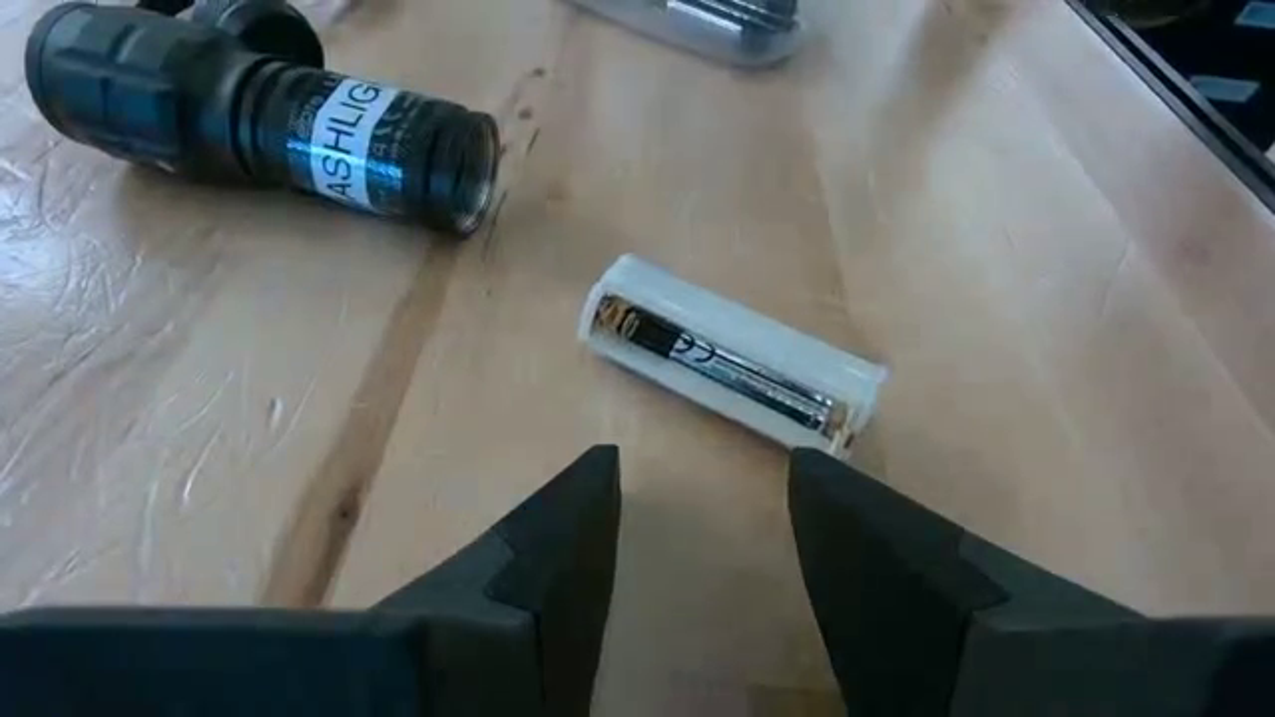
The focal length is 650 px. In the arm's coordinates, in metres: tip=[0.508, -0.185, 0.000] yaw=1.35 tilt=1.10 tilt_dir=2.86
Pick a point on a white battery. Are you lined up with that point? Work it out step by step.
White battery: at (734, 373)
Where the gripper would land, going straight down: (697, 492)
Error right in the image ≈ 0.005 m
Error up in the image ≈ 0.017 m
Image right, in the arm's axes = (cos(yaw), sin(yaw)) = (cos(1.35), sin(1.35)) = (0.219, 0.976)
Image up, in the arm's axes = (-sin(yaw), cos(yaw)) = (-0.976, 0.219)
Move = error right * image right + error up * image up = 0.005 * (0.219, 0.976) + 0.017 * (-0.976, 0.219) = (-0.015, 0.009) m
Goal = tip + move = (0.508, -0.185) + (-0.015, 0.009) = (0.493, -0.176) m
Length of the move = sqrt((-0.015)^2 + 0.009^2) = 0.017 m
Lined up (within 0.02 m)? 0.017 < 0.02, so yes
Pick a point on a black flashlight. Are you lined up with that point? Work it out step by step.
Black flashlight: at (261, 116)
Where the gripper would land, going straight down: (697, 492)
Error right in the image ≈ -0.093 m
Error up in the image ≈ 0.067 m
Image right, in the arm's axes = (cos(yaw), sin(yaw)) = (cos(1.35), sin(1.35)) = (0.219, 0.976)
Image up, in the arm's axes = (-sin(yaw), cos(yaw)) = (-0.976, 0.219)
Move = error right * image right + error up * image up = -0.093 * (0.219, 0.976) + 0.067 * (-0.976, 0.219) = (-0.086, -0.076) m
Goal = tip + move = (0.508, -0.185) + (-0.086, -0.076) = (0.422, -0.261) m
Length of the move = sqrt((-0.086)^2 + (-0.076)^2) = 0.115 m
Lined up (within 0.02 m)? 0.115 >= 0.02, so no
